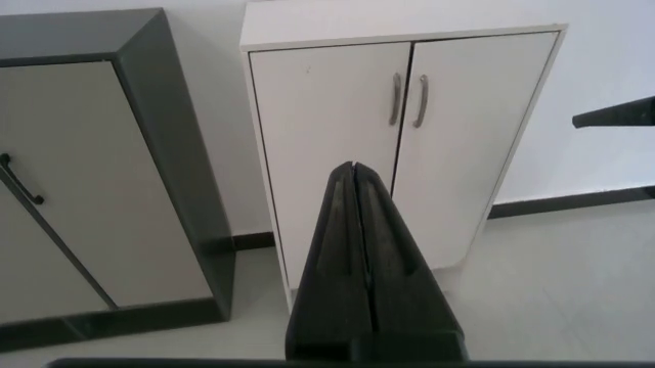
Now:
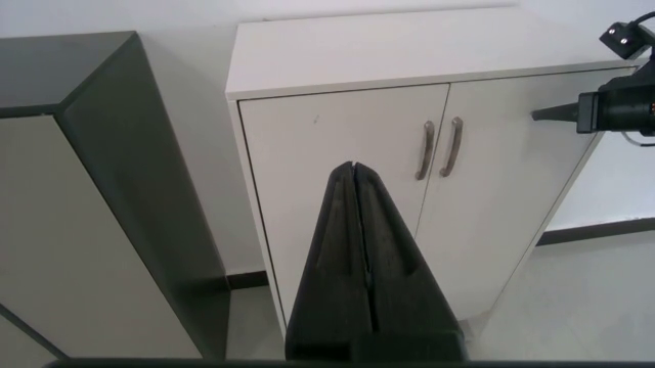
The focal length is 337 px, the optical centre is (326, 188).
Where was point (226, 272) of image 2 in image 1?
[232, 233]
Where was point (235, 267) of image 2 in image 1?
[240, 228]
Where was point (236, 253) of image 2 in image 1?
[241, 215]
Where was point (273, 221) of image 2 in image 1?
[275, 158]
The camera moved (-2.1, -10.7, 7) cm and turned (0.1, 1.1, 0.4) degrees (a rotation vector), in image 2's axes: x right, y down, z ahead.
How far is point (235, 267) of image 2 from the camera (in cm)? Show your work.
Same point in image 1: (240, 228)
Lens distortion: small
Without the rotation = (240, 228) rotated by (-0.1, -1.1, -0.4) degrees = (233, 229)
Parallax in y = 229 − 267 = -38 px
Pixels from centre = 229 − 188 = 41 px
Depth = (focal length × move down − pixels from centre × move ahead) ÷ parallax = (337 × (-10.7) − 41 × 7) ÷ (-38) = (-3605.9 − 287) ÷ (-38) = -3892.9 ÷ (-38) = 102.4 cm
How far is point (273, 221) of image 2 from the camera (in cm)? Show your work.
Same point in image 1: (275, 158)
Lens distortion: small
Without the rotation = (275, 158) rotated by (-0.1, -1.1, -0.4) degrees = (268, 159)
Parallax in y = 159 − 221 = -62 px
Pixels from centre = 159 − 188 = -29 px
Depth = (focal length × move down − pixels from centre × move ahead) ÷ parallax = (337 × (-10.7) − (-29) × 7) ÷ (-62) = (-3605.9 − (-203)) ÷ (-62) = -3402.9 ÷ (-62) = 54.9 cm
